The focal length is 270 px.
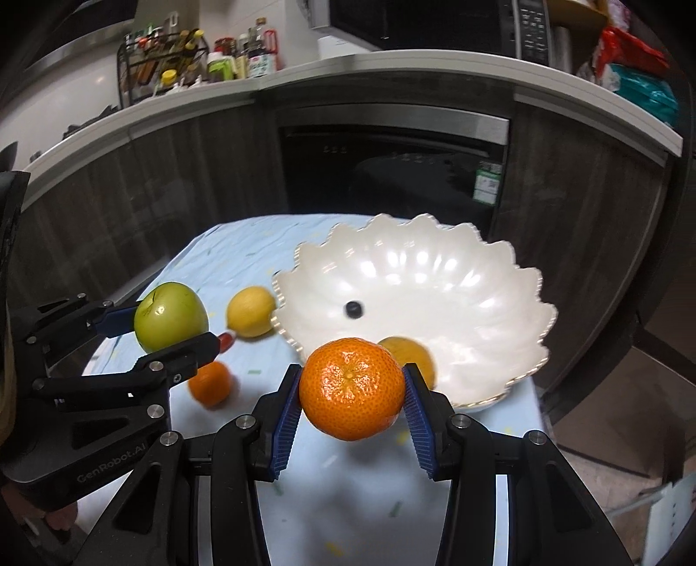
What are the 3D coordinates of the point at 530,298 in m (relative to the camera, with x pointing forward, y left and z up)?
(0.239, -0.189, 0.001)

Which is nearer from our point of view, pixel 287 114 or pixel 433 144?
pixel 433 144

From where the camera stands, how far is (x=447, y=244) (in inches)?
13.45

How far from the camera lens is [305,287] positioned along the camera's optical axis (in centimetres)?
29.6

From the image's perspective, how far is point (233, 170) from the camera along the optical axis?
24.32 inches

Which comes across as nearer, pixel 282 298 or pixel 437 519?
pixel 437 519

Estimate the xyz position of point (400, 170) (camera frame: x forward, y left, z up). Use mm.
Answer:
(518, -104, 274)

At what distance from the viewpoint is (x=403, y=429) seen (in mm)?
206

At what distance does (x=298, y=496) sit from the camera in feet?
0.54

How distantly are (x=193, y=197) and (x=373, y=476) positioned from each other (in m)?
0.69

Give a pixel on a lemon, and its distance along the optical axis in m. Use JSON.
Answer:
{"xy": [250, 311], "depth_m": 0.266}

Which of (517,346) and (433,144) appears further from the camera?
(433,144)

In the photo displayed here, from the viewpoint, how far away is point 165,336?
0.372 feet

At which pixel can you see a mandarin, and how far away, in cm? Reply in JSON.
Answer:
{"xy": [211, 383], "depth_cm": 21.1}

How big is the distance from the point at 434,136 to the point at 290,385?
0.51 meters

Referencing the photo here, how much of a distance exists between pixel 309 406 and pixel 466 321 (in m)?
0.24

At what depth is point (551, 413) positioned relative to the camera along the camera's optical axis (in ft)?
1.74

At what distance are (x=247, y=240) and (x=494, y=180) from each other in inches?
18.57

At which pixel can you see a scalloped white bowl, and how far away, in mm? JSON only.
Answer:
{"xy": [500, 278], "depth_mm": 288}

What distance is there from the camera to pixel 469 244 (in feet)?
1.07
